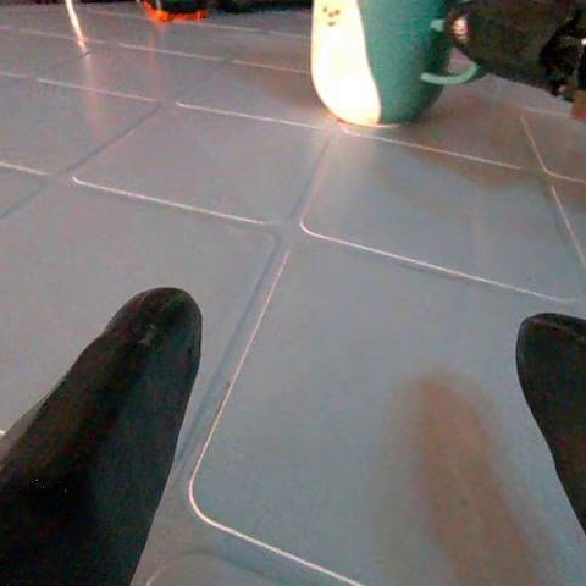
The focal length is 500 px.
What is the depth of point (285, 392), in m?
0.122
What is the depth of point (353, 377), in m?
0.127
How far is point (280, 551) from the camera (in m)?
0.092
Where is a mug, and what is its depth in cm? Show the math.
Pixel: (376, 61)
Opposite edges: (311, 62), (447, 62)
Size in the image = 447 − 311 = 136 px
Actual size ≈ 7.0 cm
Distance = focal length × actual size ÷ size in the image = 500 × 7.0 ÷ 136 = 25.7 cm
